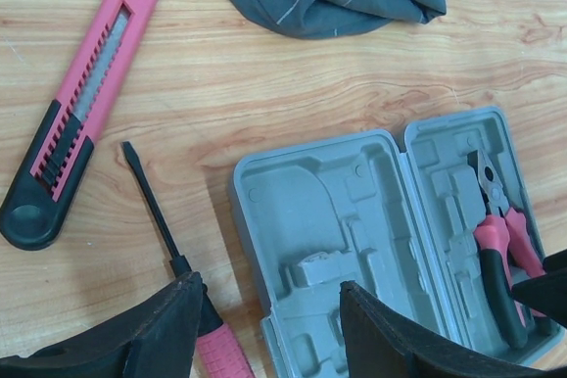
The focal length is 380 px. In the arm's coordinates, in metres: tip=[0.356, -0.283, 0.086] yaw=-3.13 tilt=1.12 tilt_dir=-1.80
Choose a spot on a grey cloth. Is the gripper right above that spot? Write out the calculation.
Grey cloth: at (297, 19)
Going straight down, the gripper lands at: (215, 292)
Error right in the picture ≈ 0.035 m
Error up in the picture ≈ 0.168 m
Picture right, in the arm's axes = (cos(yaw), sin(yaw)) = (cos(-3.13), sin(-3.13)) = (-1.000, -0.012)
Picture up, in the arm's axes = (-sin(yaw), cos(yaw)) = (0.012, -1.000)
Move = error right × picture right + error up × picture up = 0.035 × (-1.000, -0.012) + 0.168 × (0.012, -1.000) = (-0.033, -0.168) m
New position = tip + move = (0.356, -0.283) + (-0.033, -0.168) = (0.323, -0.451) m
Distance to move = √((-0.033)² + (-0.168)²) = 0.171 m
Lined up (within 0.02 m)? 0.171 ≥ 0.02, so no
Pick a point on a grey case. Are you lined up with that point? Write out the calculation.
Grey case: at (331, 211)
Going straight down, the gripper lands at: (215, 292)
Error right in the picture ≈ 0.073 m
Error up in the picture ≈ 0.054 m
Picture right, in the arm's axes = (cos(yaw), sin(yaw)) = (cos(-3.13), sin(-3.13)) = (-1.000, -0.012)
Picture up, in the arm's axes = (-sin(yaw), cos(yaw)) = (0.012, -1.000)
Move = error right × picture right + error up × picture up = 0.073 × (-1.000, -0.012) + 0.054 × (0.012, -1.000) = (-0.072, -0.055) m
New position = tip + move = (0.356, -0.283) + (-0.072, -0.055) = (0.284, -0.338) m
Distance to move = √((-0.072)² + (-0.055)²) = 0.091 m
Lined up (within 0.02 m)? 0.091 ≥ 0.02, so no
